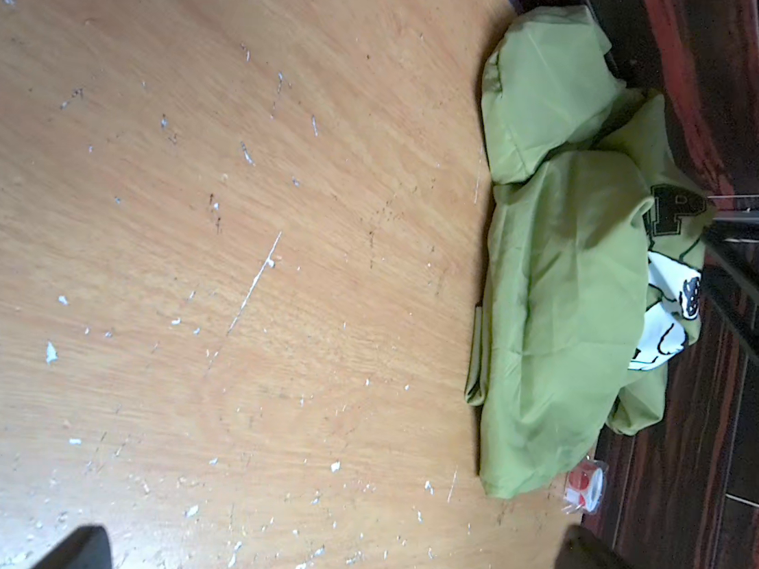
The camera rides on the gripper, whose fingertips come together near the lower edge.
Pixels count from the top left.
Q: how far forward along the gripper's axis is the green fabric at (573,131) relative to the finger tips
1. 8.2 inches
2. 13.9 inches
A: 2
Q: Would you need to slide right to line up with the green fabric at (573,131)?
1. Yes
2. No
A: 1
